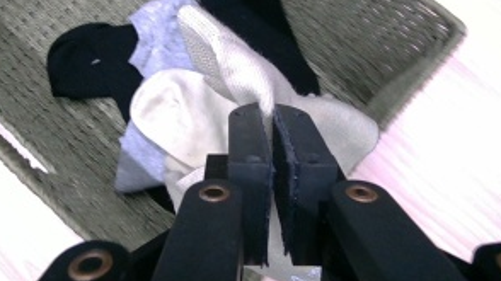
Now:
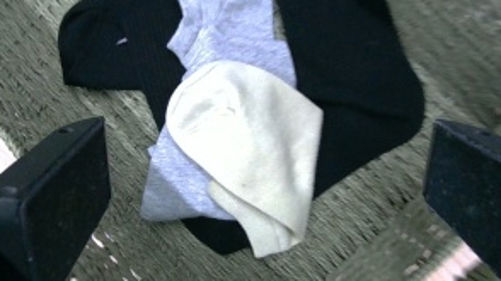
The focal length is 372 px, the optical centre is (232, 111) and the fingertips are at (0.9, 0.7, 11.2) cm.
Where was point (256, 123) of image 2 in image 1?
[195, 109]
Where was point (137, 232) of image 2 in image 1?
[114, 203]
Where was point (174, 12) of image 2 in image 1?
[133, 38]
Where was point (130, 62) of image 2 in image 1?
[102, 76]
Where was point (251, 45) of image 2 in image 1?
[190, 57]
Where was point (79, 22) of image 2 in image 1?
[62, 50]
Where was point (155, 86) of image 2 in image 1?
[122, 91]
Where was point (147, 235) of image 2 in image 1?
[122, 207]
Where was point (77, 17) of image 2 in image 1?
[60, 46]
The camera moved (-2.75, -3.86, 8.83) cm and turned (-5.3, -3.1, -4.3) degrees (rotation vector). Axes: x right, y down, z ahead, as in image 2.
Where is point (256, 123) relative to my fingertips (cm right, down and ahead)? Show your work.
Same point in image 1: (195, 109)
Lens distortion: small
With the camera's turn undone = (195, 109) rotated by (5.3, 3.1, 4.3) degrees = (217, 73)
Parallax in y = 73 - 123 = -50 px
Pixels from centre = 73 - 111 = -38 px
Depth = (focal length * move down - pixels from centre * move ahead) / parallax = (372 * (-3.86) - (-38) * 8.83) / (-50) = (-1435.92 - (-335.54)) / (-50) = -1100.38 / (-50) = 22.0 cm
Right of the camera = (x - centre x) * depth / focal length = (256 - 232) * 22.0 / 372 = 1.4 cm
Down from the camera = (y - centre y) * depth / focal length = (123 - 111) * 22.0 / 372 = 0.7 cm
Offset = (right, down, depth) - fingertips = (1.4, 0.7, 22.0) - (0.9, 0.7, 11.2) = (0.5, 0.0, 10.8) cm
Is that point where the fingertips would close? no
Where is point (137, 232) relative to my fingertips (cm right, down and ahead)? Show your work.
Same point in image 1: (114, 203)
Lens distortion: small
With the camera's turn undone = (114, 203) rotated by (5.3, 3.1, 4.3) degrees = (133, 158)
Parallax in y = 158 - 232 = -74 px
Pixels from centre = 158 - 111 = 47 px
Depth = (focal length * move down - pixels from centre * move ahead) / parallax = (372 * (-3.86) - 47 * 8.83) / (-74) = (-1435.92 - 415.01) / (-74) = -1850.93 / (-74) = 25.0 cm
Right of the camera = (x - centre x) * depth / focal length = (137 - 232) * 25.0 / 372 = -6.4 cm
Down from the camera = (y - centre y) * depth / focal length = (232 - 111) * 25.0 / 372 = 8.1 cm
Offset = (right, down, depth) - fingertips = (-6.4, 8.1, 25.0) - (0.9, 0.7, 11.2) = (-7.3, 7.4, 13.8) cm
Is that point where the fingertips would close? no
